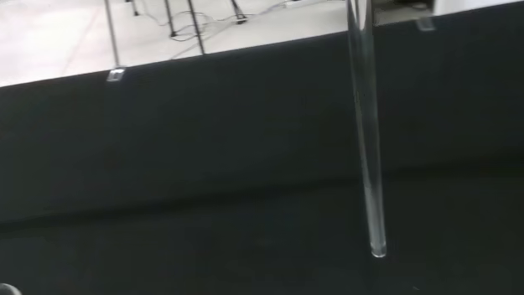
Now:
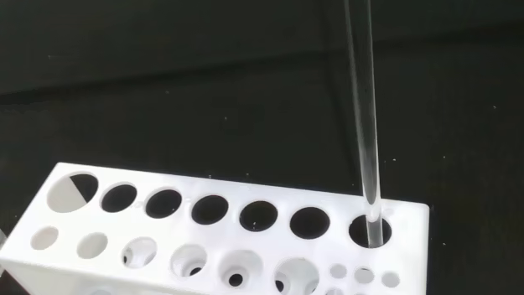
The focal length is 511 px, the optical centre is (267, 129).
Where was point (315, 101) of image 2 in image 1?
[342, 226]
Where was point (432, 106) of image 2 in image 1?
[449, 234]
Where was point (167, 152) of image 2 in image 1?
[208, 274]
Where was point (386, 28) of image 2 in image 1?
[406, 153]
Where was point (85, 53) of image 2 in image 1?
[137, 172]
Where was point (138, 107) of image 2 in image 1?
[183, 228]
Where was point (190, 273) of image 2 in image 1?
out of view
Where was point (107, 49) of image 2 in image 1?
[156, 169]
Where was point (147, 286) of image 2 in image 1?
out of view
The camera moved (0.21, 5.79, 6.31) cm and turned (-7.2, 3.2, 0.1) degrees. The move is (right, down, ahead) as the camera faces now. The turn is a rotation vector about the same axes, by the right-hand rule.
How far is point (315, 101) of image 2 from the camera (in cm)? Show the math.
Same point in image 1: (342, 226)
Lens distortion: small
With the camera's turn undone = (342, 226) rotated by (7.2, -3.2, -0.1) degrees = (312, 160)
Disparity in y = 160 − 101 = 59 px
Pixels from centre = 160 − 129 = 31 px
Depth = (focal length × move down − pixels from centre × move ahead) / disparity = (511 × 5.79 − 31 × 6.31) / 59 = (2958.69 − 195.61) / 59 = 2763.08 / 59 = 46.8 cm
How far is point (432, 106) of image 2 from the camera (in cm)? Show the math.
Same point in image 1: (449, 234)
Lens distortion: small
With the camera's turn undone = (449, 234) rotated by (7.2, -3.2, -0.1) degrees = (415, 167)
Disparity in y = 167 − 106 = 61 px
Pixels from centre = 167 − 129 = 38 px
Depth = (focal length × move down − pixels from centre × move ahead) / disparity = (511 × 5.79 − 38 × 6.31) / 61 = (2958.69 − 239.78) / 61 = 2718.91 / 61 = 44.6 cm
